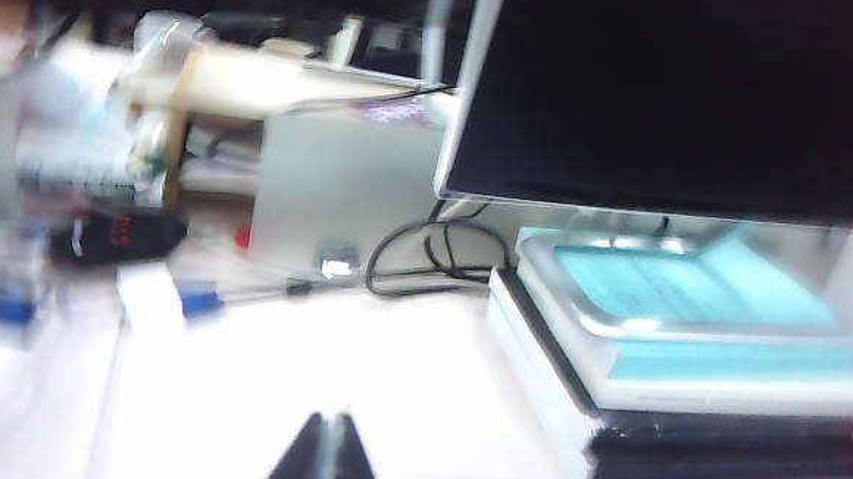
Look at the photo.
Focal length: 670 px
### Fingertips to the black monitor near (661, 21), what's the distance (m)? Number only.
0.403

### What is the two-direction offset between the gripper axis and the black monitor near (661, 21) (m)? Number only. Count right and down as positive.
[0.177, 0.046]

